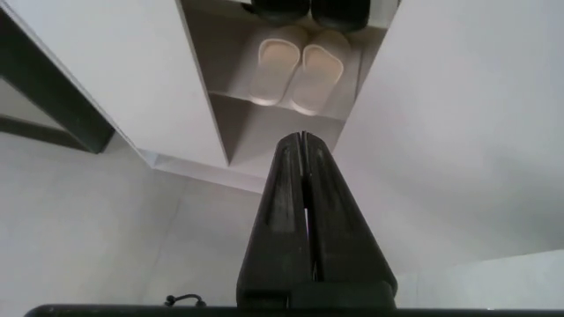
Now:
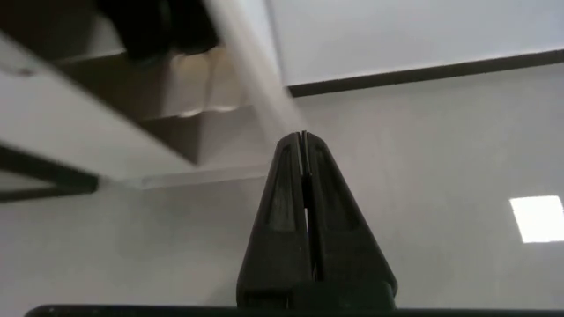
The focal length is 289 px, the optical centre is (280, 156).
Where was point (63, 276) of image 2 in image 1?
[28, 234]
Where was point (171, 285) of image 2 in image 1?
[147, 284]
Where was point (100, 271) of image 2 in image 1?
[73, 242]
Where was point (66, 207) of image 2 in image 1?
[64, 159]
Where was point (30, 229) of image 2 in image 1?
[14, 170]
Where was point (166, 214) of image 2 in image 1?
[171, 203]
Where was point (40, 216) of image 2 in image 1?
[31, 159]
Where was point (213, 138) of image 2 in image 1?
[255, 140]
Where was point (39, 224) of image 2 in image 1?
[26, 168]
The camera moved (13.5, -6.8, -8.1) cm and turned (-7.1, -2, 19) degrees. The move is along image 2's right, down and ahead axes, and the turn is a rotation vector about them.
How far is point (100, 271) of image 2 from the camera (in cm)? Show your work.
In image 1: (73, 242)
Lens distortion: small
With the camera's turn undone = (73, 242) rotated by (7.1, 2, -19) degrees = (127, 260)
Parallax in x = 127 - 100 = 27 px
Pixels from centre = 127 - 280 = -153 px
Depth = (focal length × move right - pixels from centre × move ahead) / parallax = (289 × 13.5 - (-153) × (-8.1)) / 27 = (3901.5 - 1239.3) / 27 = 2662.2 / 27 = 98.6 cm
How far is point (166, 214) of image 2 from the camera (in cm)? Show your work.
In image 1: (171, 203)
Lens distortion: small
With the camera's turn undone = (171, 203) rotated by (7.1, 2, -19) degrees = (199, 197)
Parallax in x = 199 - 166 = 33 px
Pixels from centre = 199 - 280 = -81 px
Depth = (focal length × move right - pixels from centre × move ahead) / parallax = (289 × 13.5 - (-81) × (-8.1)) / 33 = (3901.5 - 656.1) / 33 = 3245.4 / 33 = 98.3 cm
